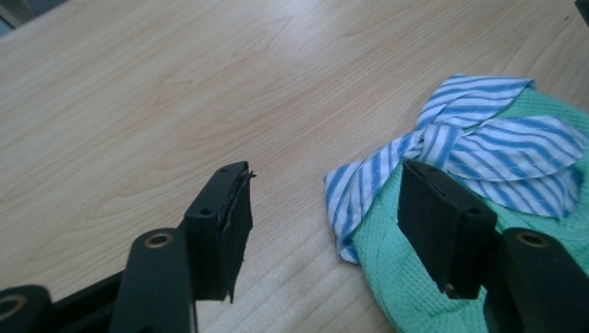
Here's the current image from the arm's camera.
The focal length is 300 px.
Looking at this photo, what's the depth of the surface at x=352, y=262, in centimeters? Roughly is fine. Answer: Roughly 16 cm
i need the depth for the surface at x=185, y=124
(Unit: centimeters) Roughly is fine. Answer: Roughly 21 cm
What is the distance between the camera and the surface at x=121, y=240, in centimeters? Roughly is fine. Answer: Roughly 18 cm
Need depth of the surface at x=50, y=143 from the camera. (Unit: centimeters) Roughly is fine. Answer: Roughly 22 cm
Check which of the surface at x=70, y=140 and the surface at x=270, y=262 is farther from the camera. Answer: The surface at x=70, y=140
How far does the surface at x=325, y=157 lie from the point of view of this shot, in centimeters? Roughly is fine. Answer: Roughly 19 cm
